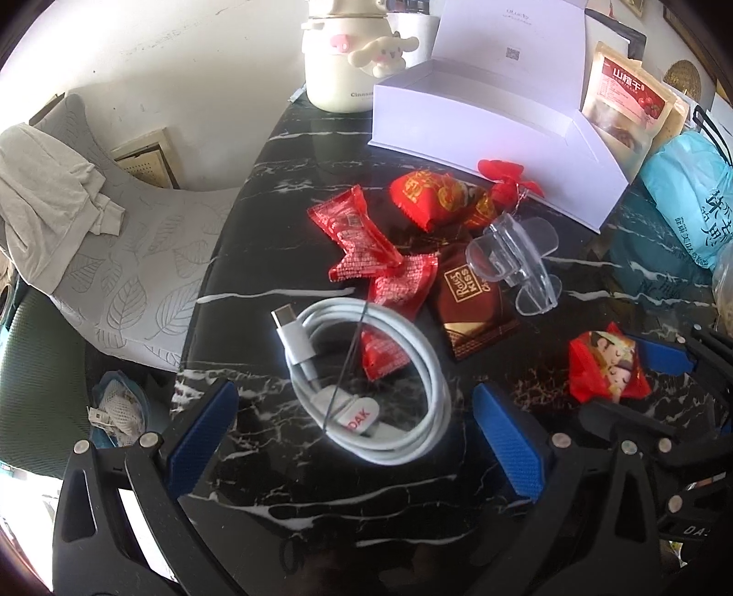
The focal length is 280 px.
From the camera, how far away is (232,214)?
0.183 metres

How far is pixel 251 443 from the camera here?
0.104m

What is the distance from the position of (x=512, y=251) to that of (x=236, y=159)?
750 mm

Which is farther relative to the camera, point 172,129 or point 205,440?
point 172,129

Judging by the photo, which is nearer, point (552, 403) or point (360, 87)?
point (552, 403)

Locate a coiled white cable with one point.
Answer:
(367, 381)

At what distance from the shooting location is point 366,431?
10.0 centimetres

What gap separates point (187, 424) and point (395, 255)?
11.6 centimetres

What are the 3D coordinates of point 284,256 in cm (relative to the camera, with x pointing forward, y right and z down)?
(15.9, -4.2, -2.2)

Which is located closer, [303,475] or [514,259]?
[303,475]

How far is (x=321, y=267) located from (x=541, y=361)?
0.130m

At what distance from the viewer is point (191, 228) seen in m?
0.570

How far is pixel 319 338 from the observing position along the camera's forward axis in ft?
0.428

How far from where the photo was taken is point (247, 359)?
12.5 cm

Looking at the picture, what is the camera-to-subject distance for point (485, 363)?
0.402 ft

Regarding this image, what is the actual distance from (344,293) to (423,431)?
79 mm

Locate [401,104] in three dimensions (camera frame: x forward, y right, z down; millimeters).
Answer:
(182, 34, -148)

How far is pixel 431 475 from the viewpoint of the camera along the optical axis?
0.317 feet
